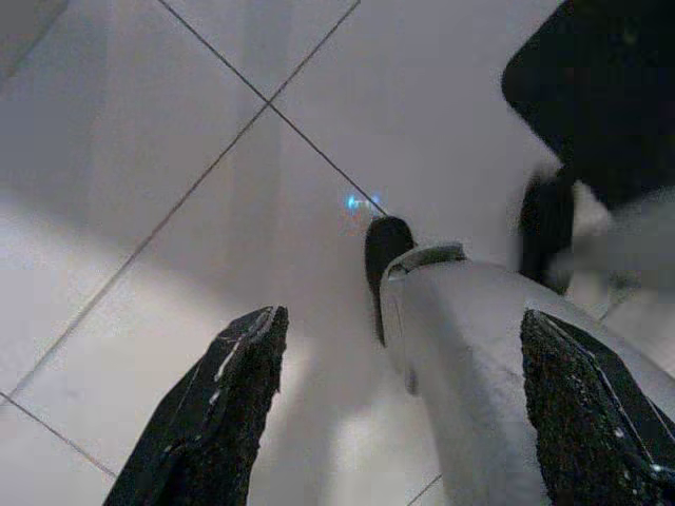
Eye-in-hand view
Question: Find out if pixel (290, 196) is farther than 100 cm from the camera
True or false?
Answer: False.

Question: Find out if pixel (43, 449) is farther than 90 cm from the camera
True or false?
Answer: False.

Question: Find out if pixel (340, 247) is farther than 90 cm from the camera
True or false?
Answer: False.

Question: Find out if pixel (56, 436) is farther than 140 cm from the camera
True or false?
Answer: False.

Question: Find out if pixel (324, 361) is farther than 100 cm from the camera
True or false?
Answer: False.

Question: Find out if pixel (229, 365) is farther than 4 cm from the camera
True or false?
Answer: True.

